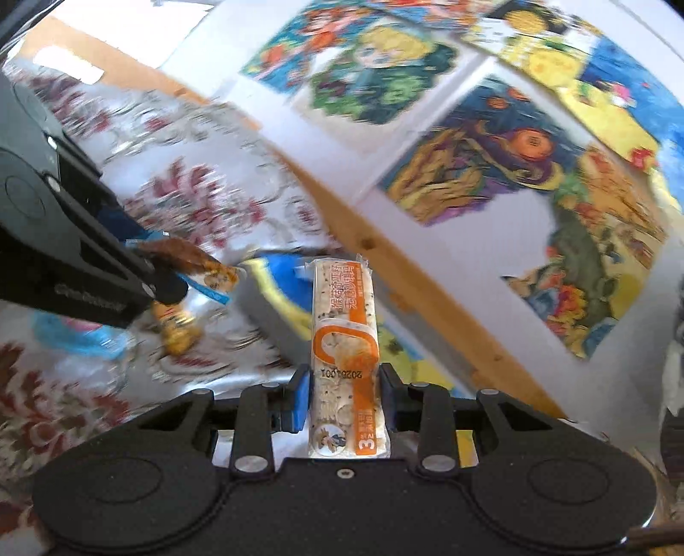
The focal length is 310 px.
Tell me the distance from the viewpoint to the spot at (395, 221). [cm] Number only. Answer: 58.6
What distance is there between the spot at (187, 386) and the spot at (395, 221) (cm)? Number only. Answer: 47.6
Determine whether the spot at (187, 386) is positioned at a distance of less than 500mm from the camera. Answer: yep
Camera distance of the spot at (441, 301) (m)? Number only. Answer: 0.497
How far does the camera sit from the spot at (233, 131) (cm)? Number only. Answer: 43.1
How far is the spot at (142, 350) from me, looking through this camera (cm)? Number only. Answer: 23.0
